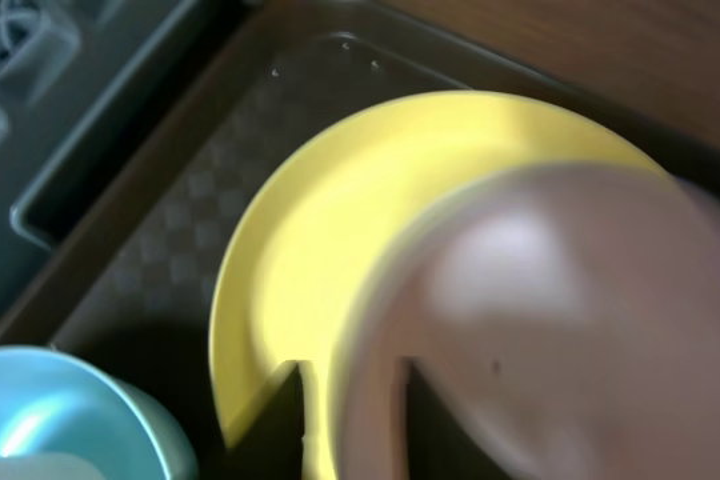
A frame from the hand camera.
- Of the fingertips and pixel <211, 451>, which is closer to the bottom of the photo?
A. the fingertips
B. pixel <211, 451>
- B.
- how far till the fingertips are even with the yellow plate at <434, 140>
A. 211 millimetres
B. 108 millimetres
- B.
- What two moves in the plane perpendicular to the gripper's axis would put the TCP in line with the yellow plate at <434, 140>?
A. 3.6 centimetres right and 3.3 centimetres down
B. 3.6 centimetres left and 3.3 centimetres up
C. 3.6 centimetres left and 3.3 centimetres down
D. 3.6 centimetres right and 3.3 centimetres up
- D.
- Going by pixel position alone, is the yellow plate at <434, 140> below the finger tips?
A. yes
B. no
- B.
